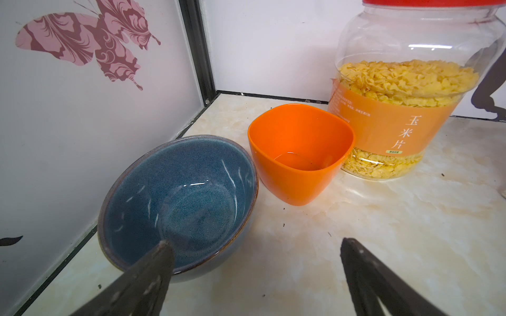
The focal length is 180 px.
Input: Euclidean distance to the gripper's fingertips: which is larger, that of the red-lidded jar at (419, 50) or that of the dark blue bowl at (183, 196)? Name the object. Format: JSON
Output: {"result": "red-lidded jar"}
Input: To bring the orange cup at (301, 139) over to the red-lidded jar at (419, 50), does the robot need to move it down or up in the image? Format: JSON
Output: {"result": "up"}
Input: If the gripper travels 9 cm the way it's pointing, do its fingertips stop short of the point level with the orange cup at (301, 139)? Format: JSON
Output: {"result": true}
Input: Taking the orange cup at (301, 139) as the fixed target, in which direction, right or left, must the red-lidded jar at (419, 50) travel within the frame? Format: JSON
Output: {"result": "left"}
